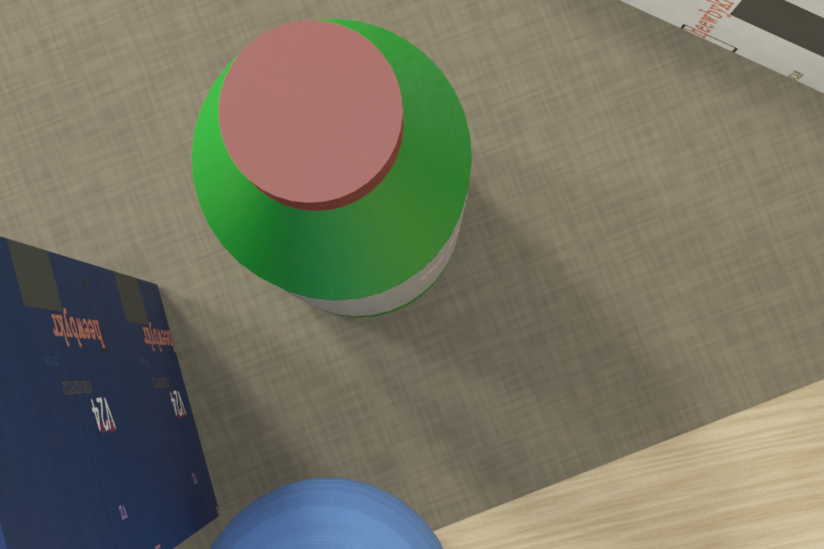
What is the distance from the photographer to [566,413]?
40.4 cm

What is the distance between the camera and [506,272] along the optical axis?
407 millimetres

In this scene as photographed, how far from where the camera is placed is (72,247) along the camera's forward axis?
408mm

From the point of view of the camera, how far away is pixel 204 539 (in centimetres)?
40.3

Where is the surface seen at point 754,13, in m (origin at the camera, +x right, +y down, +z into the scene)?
(0.087, -0.066, 0.370)

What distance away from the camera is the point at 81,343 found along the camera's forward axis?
295 millimetres

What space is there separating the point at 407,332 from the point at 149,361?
77 millimetres

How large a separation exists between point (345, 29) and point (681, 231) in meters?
0.191

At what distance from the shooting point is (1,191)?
410 mm

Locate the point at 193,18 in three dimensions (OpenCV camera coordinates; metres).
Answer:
(-0.062, -0.072, 0.412)

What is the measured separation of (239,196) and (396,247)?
0.032m

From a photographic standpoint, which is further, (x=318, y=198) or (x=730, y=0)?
(x=730, y=0)

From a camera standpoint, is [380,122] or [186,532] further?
[186,532]

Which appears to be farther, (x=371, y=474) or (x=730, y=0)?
(x=371, y=474)

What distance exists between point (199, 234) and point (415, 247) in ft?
0.460

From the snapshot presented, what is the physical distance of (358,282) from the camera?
283mm

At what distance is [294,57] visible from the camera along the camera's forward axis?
0.238 meters
